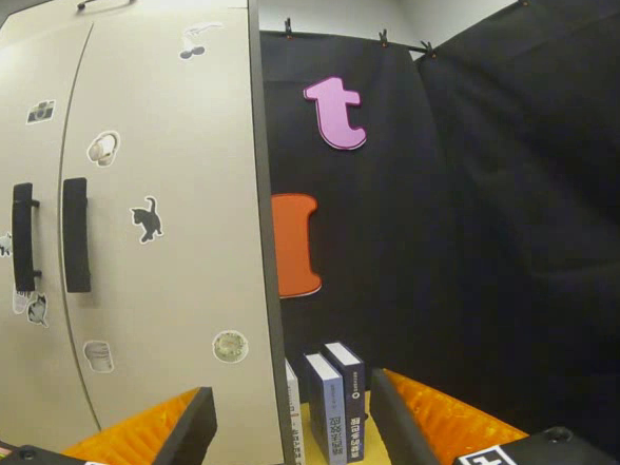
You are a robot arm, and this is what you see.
**Question:** am i right that the spot at (478, 359) is further from camera than the spot at (11, 258)
**Answer:** Yes

**Question:** am i right that the spot at (134, 55) is further from camera than the spot at (291, 95)
**Answer:** No

**Question:** am i right that the spot at (522, 244) is further from camera than the spot at (208, 165)
**Answer:** Yes

**Question:** How far is it from the spot at (11, 258) over to the spot at (291, 95)? Answer in millimetres.
**Answer:** The straight-line distance between the spot at (11, 258) and the spot at (291, 95) is 983 mm.

**Question:** What's the depth of the spot at (217, 293) in this frame? Answer in millimetres.
**Answer:** The spot at (217, 293) sits 408 mm from the camera.

**Question:** How far is the spot at (134, 55) from the spot at (208, 165)? Answer in millimetres.
**Answer:** The distance from the spot at (134, 55) to the spot at (208, 165) is 248 mm.

